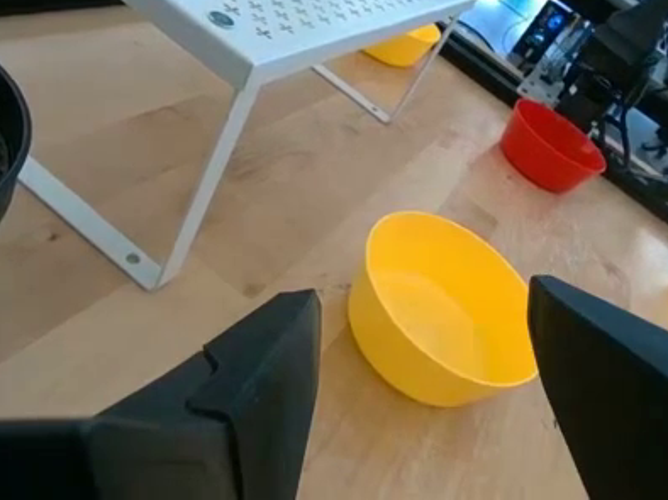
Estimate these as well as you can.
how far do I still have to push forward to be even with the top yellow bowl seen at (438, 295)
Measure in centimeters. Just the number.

22.3

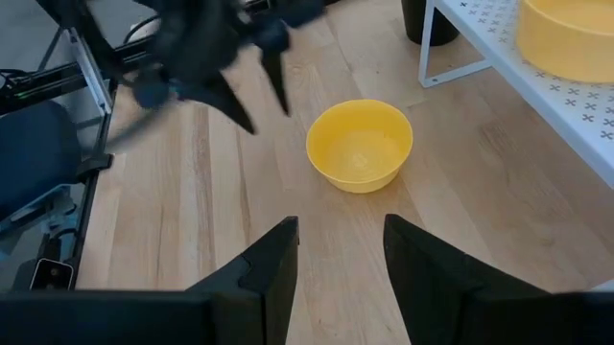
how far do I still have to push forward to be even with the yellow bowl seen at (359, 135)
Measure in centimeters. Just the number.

29.8

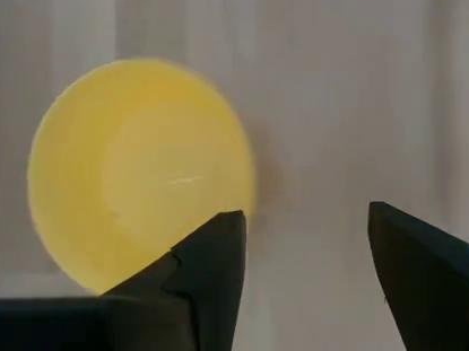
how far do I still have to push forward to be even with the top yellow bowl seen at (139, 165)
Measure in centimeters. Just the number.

11.5

